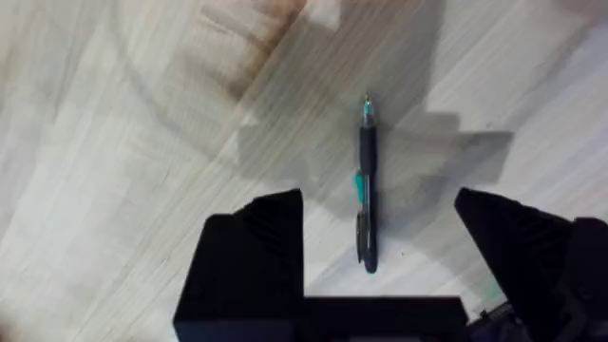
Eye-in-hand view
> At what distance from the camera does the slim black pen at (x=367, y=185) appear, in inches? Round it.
~10 inches
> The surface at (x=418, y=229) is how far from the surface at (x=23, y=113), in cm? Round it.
~29 centimetres
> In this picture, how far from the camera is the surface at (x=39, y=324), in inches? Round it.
~13 inches
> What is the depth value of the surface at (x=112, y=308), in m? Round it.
~0.32 metres
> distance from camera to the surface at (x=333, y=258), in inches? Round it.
~11 inches
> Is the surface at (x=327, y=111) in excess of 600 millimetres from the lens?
No
